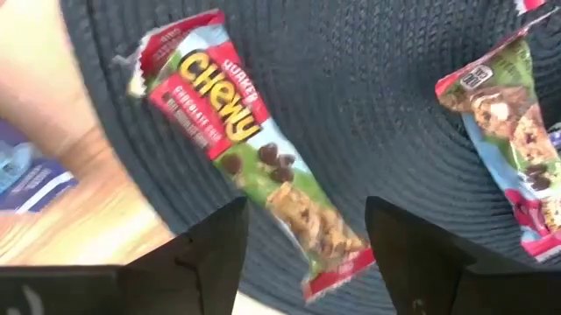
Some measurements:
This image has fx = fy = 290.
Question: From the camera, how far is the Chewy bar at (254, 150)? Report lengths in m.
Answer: 0.10 m

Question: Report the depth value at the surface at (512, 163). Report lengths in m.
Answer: 0.13 m

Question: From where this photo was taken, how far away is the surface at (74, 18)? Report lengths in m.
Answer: 0.09 m

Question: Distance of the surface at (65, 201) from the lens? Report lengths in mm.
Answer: 118 mm

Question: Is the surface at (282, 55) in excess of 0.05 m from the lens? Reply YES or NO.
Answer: YES

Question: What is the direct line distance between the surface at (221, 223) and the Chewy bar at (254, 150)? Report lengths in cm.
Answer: 3 cm

